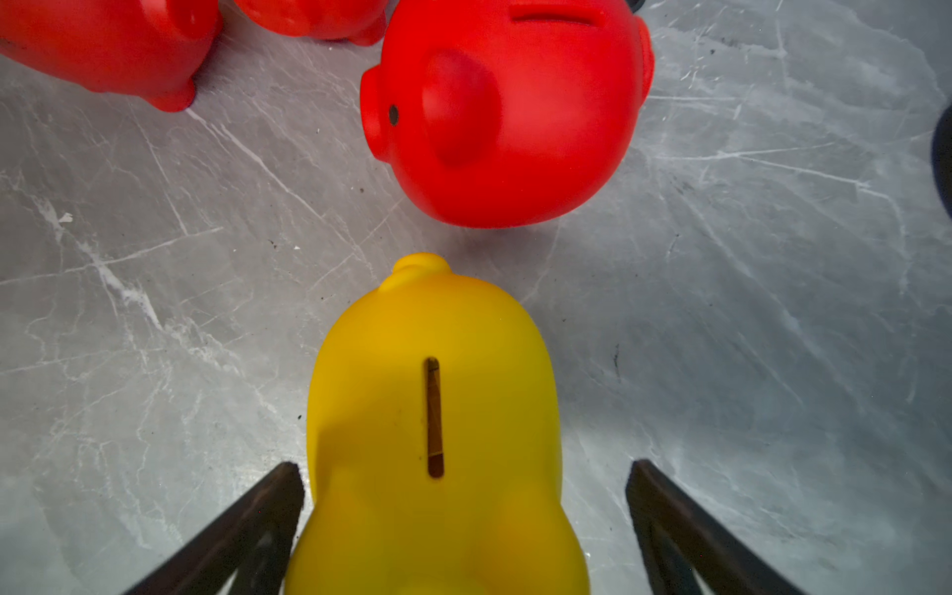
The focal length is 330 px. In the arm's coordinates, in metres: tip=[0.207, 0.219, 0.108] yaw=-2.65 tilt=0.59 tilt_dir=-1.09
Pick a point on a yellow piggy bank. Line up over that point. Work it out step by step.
Yellow piggy bank: at (432, 392)
Where the gripper would land: (468, 481)
Offset right in the picture ≈ -0.010 m
Offset up in the picture ≈ 0.024 m
Picture right, in the arm's axes = (cos(yaw), sin(yaw)) = (cos(-2.65), sin(-2.65)) = (-0.882, -0.472)
Picture up, in the arm's axes = (-sin(yaw), cos(yaw)) = (0.472, -0.882)
Move = offset right × picture right + offset up × picture up = -0.010 × (-0.882, -0.472) + 0.024 × (0.472, -0.882) = (0.020, -0.016) m
New position = tip + move = (0.207, 0.219) + (0.020, -0.016) = (0.227, 0.203) m
Distance to move = √(0.020² + (-0.016)²) = 0.026 m
Already lined up (within 0.02 m)? 0.026 ≥ 0.02, so no
